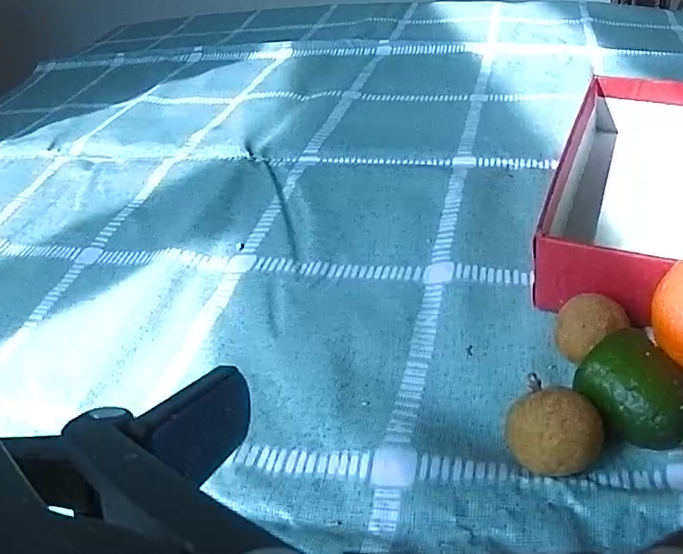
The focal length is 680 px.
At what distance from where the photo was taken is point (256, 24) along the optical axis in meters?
0.679

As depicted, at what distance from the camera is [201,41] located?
65.2 cm

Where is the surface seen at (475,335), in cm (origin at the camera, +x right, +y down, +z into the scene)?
(5.0, 2.2, 24.8)

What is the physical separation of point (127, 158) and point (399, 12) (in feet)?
1.189

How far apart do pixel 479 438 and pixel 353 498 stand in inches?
1.74

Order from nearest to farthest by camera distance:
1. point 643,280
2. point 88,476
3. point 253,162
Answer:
point 88,476 < point 643,280 < point 253,162

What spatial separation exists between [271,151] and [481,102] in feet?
0.485

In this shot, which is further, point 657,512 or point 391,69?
point 391,69

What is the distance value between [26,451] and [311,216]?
0.809ft

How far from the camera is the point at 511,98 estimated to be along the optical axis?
0.437m

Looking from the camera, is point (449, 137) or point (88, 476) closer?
point (88, 476)

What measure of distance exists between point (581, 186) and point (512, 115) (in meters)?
0.109

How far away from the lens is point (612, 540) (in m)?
0.168

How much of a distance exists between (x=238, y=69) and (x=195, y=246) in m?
0.280

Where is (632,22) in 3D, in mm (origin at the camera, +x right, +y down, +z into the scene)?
(274, -244, 568)

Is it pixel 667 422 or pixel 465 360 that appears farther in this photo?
pixel 465 360

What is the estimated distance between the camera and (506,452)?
199 mm

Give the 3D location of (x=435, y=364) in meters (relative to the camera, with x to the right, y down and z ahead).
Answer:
(0.033, 0.032, 0.238)

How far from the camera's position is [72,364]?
0.859 feet

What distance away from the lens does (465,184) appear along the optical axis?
1.130 ft

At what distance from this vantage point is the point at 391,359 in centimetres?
24.4

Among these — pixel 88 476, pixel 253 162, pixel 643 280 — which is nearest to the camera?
pixel 88 476

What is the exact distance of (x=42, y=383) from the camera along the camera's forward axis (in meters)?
0.254
